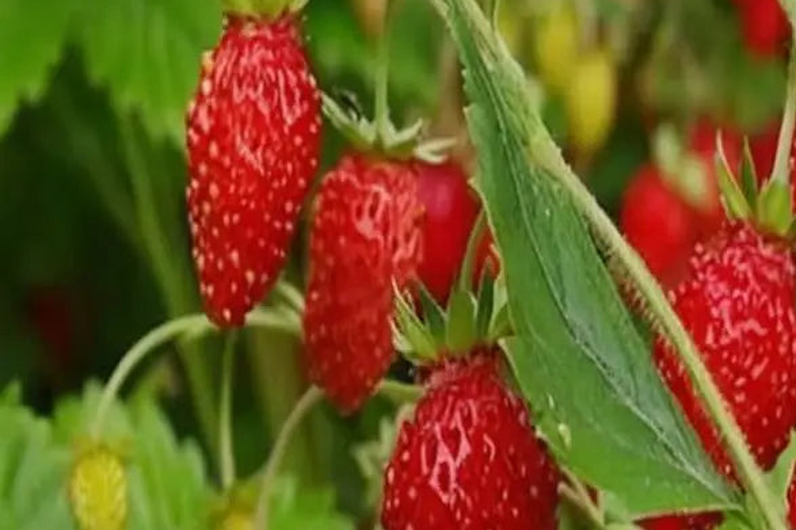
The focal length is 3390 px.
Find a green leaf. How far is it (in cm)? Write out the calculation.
Pixel: (575, 316)
Opposite edges: (449, 15), (657, 511)
Size in the image = sqrt((657 - 449)^2 + (511 - 15)^2) = 538 px
Physical size ≈ 2.7 cm
Depth = focal length * physical size / size in the image = 3390 * 2.7 / 538 = 17.0 cm
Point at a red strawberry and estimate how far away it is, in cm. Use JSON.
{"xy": [473, 513], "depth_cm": 17.9}
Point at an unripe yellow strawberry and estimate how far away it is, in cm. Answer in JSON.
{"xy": [99, 496], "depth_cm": 22.6}
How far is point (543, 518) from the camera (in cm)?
18.2
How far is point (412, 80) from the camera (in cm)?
29.3
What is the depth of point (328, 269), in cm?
19.6
